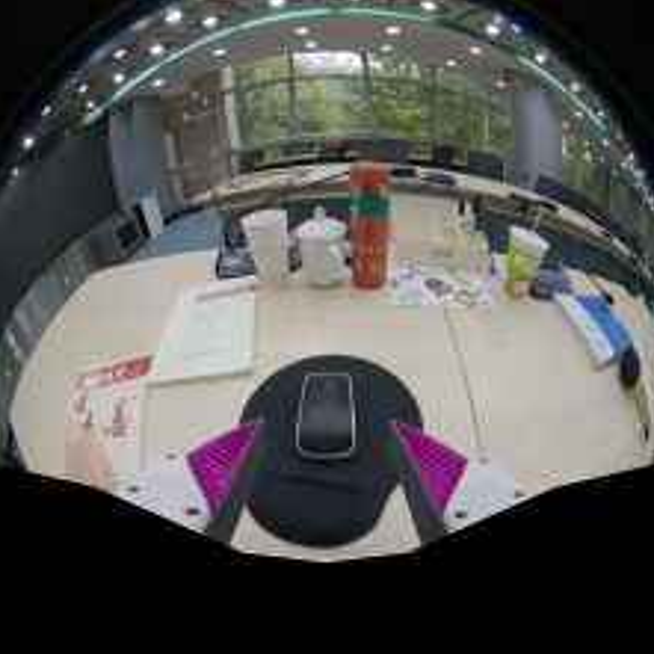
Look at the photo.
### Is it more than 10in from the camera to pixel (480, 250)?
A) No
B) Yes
B)

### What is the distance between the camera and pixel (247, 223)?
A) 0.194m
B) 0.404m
B)

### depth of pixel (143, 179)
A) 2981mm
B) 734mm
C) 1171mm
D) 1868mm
A)

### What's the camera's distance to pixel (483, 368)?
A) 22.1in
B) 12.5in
B)

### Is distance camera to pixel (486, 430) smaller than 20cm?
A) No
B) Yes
A)

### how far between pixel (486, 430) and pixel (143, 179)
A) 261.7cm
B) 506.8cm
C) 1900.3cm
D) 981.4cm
B)

